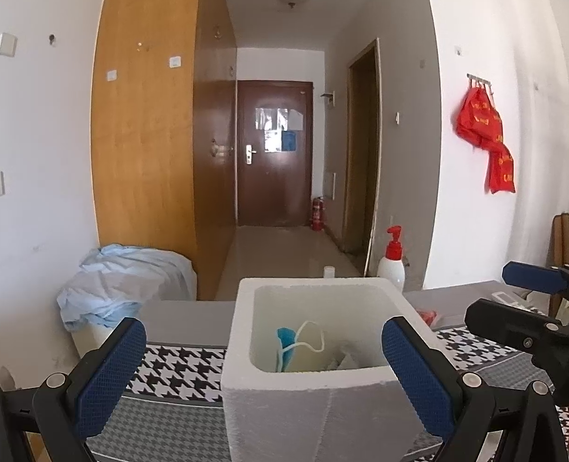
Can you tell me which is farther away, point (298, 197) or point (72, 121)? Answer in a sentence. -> The farther one is point (298, 197).
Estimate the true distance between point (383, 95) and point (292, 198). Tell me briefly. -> About 2.21 m, straight-line.
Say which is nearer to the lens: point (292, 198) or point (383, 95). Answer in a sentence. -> It looks like point (383, 95) is nearer.
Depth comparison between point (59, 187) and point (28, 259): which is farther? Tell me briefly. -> Looks like point (59, 187).
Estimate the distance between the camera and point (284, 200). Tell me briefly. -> Approximately 3.94 m.
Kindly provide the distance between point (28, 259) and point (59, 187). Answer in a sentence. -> It's about 0.37 m.
